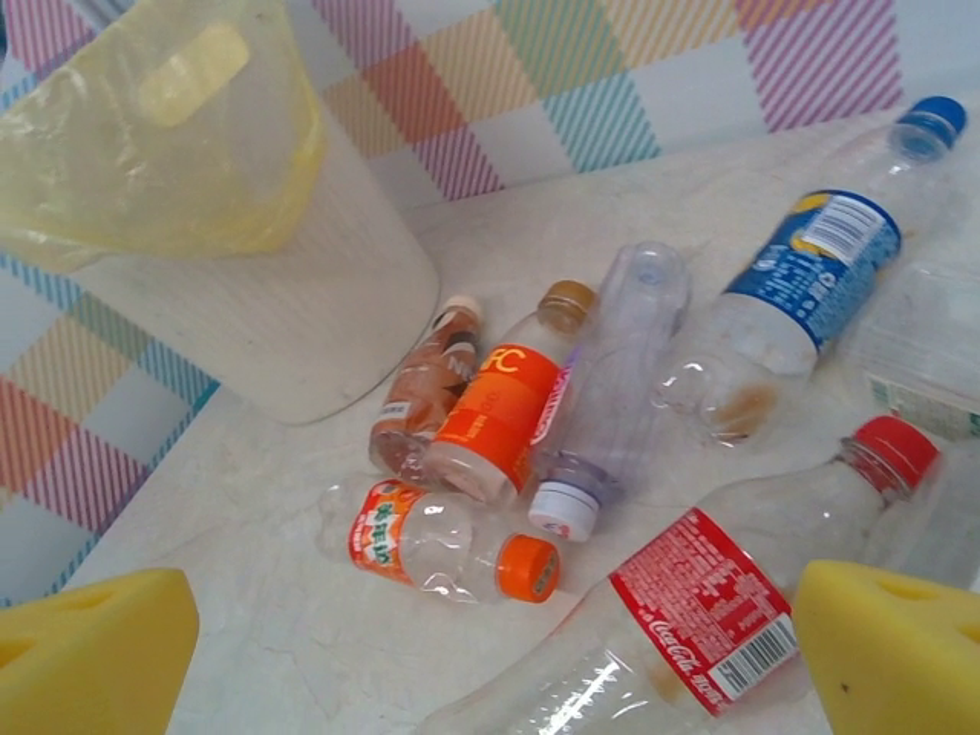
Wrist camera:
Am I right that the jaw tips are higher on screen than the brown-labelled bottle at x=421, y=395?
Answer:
no
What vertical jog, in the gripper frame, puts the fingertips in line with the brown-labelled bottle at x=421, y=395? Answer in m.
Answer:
0.111 down
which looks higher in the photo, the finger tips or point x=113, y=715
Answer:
the finger tips
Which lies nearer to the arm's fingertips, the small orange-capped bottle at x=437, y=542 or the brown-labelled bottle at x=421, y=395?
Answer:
small orange-capped bottle
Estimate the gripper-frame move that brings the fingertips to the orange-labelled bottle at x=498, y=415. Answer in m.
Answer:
0.006 right, then 0.096 down, then 0.217 forward
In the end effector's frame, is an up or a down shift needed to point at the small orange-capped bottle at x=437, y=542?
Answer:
down
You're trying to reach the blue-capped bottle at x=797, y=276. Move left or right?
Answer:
right
